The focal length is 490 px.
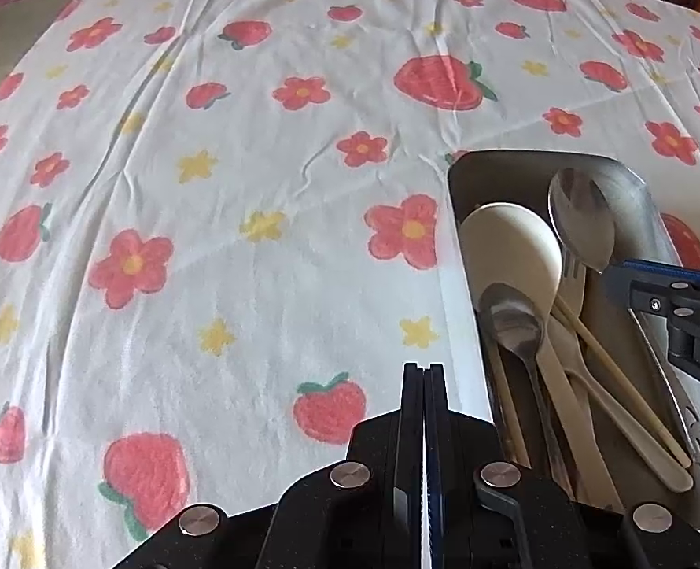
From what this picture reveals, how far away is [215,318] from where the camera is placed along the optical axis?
10.02 inches

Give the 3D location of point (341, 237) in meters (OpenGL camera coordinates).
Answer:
(-0.005, 0.027, -0.283)

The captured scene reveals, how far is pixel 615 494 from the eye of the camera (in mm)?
189

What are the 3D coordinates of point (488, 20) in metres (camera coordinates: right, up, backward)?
(0.136, 0.273, -0.430)

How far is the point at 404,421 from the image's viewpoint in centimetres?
9.9

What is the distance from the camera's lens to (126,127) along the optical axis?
0.339 m

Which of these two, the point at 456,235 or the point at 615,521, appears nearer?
the point at 615,521

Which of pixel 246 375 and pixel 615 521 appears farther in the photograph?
pixel 246 375

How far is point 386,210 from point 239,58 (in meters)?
0.214

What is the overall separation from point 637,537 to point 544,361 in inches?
6.85

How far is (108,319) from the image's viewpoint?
0.830ft

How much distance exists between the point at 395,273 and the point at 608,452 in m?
0.151

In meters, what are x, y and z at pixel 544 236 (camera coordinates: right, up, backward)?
(0.093, 0.023, -0.218)

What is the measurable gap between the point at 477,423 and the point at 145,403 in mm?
188

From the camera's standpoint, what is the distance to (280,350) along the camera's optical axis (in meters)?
0.246

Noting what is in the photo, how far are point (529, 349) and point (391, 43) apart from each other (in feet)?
1.008

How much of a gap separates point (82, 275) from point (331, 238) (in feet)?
0.520

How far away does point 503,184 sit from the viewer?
26.3 cm

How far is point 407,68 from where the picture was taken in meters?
0.375

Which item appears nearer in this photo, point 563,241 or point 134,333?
point 563,241

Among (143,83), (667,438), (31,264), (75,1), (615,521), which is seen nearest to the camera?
(615,521)

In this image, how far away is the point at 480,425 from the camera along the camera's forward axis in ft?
0.324

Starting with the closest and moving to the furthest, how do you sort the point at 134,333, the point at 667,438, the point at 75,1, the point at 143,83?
1. the point at 667,438
2. the point at 134,333
3. the point at 143,83
4. the point at 75,1
